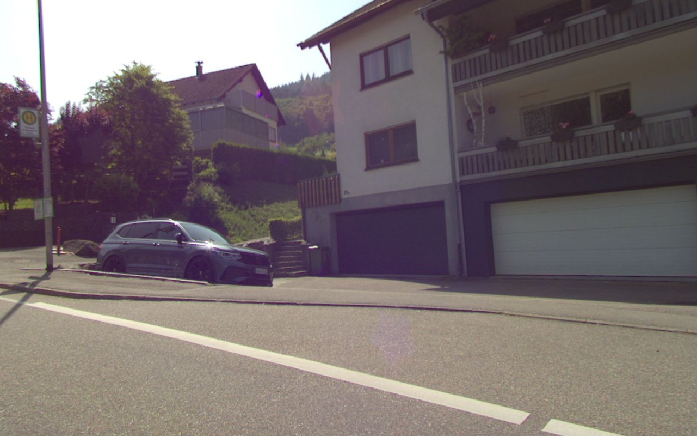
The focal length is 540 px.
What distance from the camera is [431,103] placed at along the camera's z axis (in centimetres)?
1694

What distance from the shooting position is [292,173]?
125ft

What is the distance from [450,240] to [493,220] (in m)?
1.37

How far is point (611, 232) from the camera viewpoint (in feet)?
45.5

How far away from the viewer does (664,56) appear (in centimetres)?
1404

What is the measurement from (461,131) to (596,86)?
363 centimetres

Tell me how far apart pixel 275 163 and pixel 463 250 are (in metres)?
22.2

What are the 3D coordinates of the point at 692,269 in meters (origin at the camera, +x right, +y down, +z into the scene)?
(7.46, 1.07, 12.79)

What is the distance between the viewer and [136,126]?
2611 cm

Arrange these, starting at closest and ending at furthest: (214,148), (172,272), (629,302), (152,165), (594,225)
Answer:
1. (629,302)
2. (172,272)
3. (594,225)
4. (152,165)
5. (214,148)

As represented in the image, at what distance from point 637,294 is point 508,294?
2369mm

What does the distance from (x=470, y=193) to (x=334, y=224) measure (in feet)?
19.4

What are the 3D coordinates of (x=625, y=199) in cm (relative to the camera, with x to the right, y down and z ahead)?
(653, -46, 1365)

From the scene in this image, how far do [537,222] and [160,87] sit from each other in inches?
804

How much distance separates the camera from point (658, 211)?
13191mm

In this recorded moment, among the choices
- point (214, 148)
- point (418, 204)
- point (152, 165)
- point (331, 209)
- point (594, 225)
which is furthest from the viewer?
point (214, 148)

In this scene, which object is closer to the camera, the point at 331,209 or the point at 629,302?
the point at 629,302

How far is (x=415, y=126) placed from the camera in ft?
58.9

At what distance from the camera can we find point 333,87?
19.9 meters

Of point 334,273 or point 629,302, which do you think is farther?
point 334,273

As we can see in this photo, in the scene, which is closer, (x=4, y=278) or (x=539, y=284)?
(x=4, y=278)

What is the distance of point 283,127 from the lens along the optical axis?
163 feet

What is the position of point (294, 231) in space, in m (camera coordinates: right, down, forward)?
(-2.29, 0.55, 22.41)
